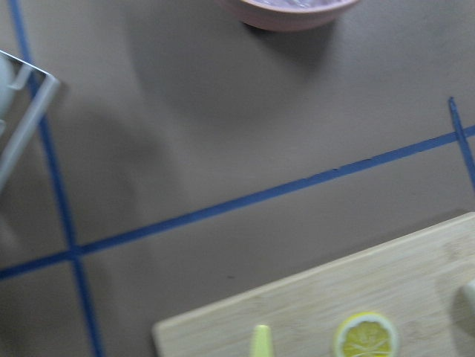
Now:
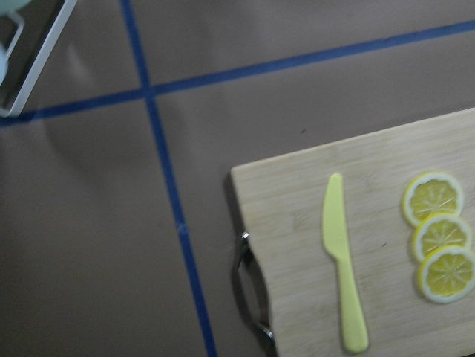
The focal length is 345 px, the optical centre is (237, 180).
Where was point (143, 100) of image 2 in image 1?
[69, 261]
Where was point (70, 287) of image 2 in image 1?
out of view
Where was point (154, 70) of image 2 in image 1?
[80, 231]
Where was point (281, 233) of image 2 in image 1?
out of view
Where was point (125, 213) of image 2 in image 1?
out of view
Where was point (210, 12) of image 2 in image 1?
[132, 172]
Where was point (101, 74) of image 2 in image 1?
[29, 239]
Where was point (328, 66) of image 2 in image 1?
[249, 212]
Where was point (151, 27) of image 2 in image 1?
[76, 190]
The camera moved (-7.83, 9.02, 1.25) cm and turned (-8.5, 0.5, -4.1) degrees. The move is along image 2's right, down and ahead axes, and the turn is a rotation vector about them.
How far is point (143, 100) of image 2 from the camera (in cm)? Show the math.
Same point in image 1: (69, 261)
Lens distortion: small
With the camera's turn undone = (69, 261) rotated by (8.5, -0.5, 4.1) degrees = (65, 197)
Parallax in y = 197 - 100 = 97 px
Pixels from centre = 197 - 180 = 17 px
Depth = (focal length × move down - pixels from centre × move ahead) / parallax = (345 × 9.02 - 17 × 1.25) / 97 = (3111.9 - 21.25) / 97 = 3090.65 / 97 = 31.9 cm
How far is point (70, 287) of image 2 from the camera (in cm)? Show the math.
Same point in image 1: out of view, so can't triangulate
Depth by eye ≈ 32.5 cm
